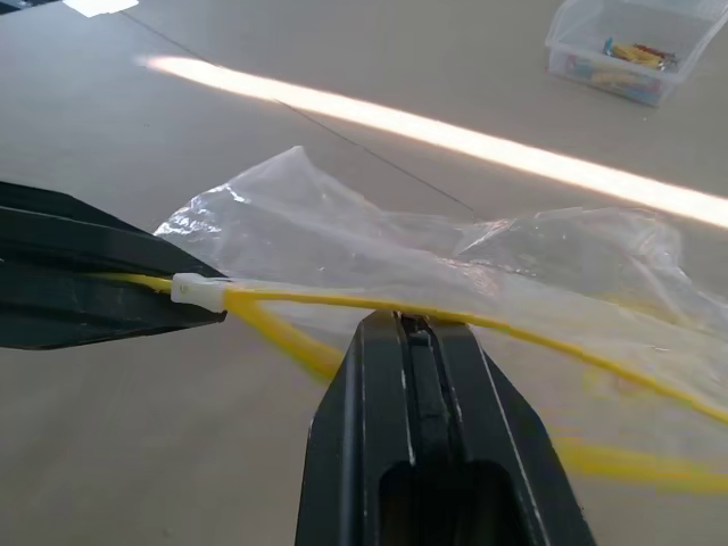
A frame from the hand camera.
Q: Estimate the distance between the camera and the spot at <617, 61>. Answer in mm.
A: 324 millimeters
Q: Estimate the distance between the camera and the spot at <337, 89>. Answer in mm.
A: 338 millimeters
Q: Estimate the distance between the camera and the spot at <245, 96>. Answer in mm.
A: 333 millimeters
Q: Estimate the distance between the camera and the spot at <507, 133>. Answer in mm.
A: 294 millimeters
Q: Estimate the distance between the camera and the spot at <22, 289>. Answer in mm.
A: 93 millimeters
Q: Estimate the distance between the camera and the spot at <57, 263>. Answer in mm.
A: 97 millimeters
